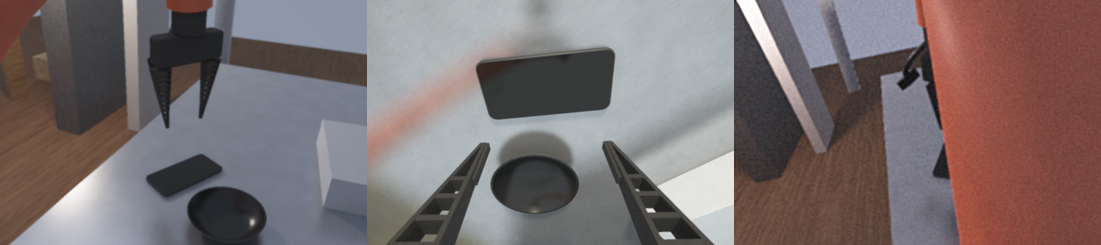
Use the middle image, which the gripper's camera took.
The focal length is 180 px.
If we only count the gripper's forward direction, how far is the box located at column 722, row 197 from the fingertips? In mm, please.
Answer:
68
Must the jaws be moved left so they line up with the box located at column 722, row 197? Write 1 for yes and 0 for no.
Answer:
0
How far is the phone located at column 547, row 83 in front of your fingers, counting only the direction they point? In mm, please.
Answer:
113
